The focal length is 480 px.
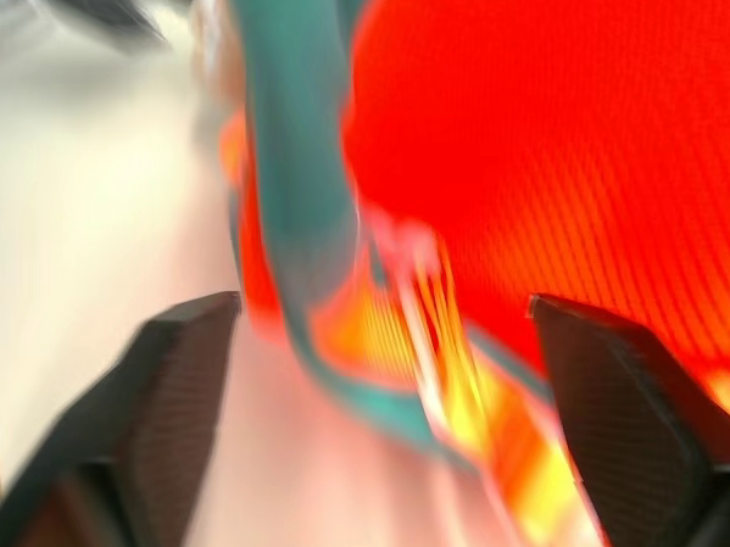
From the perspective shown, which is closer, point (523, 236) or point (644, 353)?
point (644, 353)

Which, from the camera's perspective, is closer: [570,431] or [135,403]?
[135,403]

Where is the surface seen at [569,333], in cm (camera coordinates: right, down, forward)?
(3.6, 1.0, 8.5)

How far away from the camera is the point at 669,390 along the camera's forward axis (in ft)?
0.21

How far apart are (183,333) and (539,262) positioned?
0.268 feet

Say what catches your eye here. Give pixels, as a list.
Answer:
- backpack (558, 145)

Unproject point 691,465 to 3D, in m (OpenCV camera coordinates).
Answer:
(0.040, 0.024, 0.059)

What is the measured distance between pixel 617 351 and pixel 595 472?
0.02m

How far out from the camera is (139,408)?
0.196ft

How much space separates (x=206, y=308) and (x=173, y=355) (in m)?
0.02

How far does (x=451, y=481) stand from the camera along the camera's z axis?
0.514 feet

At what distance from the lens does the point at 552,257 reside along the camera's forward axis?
0.11 m

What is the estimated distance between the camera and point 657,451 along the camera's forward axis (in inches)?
2.51

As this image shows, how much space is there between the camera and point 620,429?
0.07 meters

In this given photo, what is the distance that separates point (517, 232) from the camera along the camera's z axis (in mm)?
118

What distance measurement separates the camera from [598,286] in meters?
0.11

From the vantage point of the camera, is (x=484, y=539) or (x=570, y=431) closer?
(x=570, y=431)
